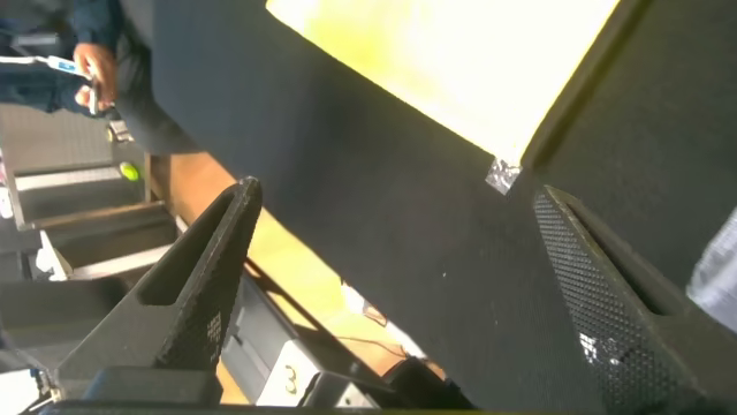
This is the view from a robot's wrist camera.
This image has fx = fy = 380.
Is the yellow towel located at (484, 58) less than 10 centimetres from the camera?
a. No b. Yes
a. No
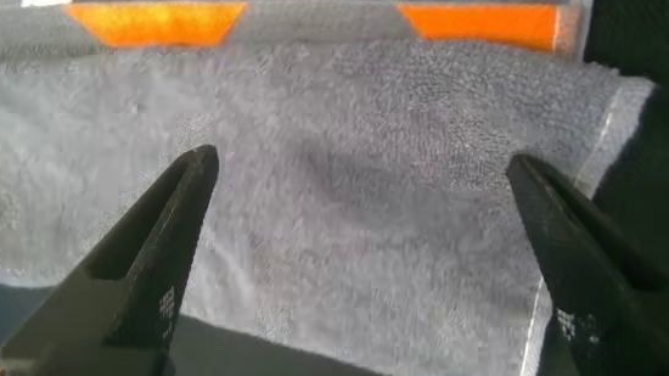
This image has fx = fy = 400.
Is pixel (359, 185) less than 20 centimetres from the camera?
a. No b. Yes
b. Yes
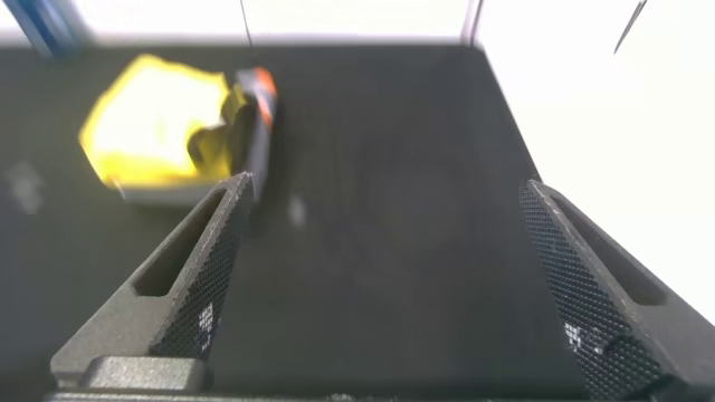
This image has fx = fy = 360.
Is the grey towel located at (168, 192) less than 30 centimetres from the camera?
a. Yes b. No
b. No
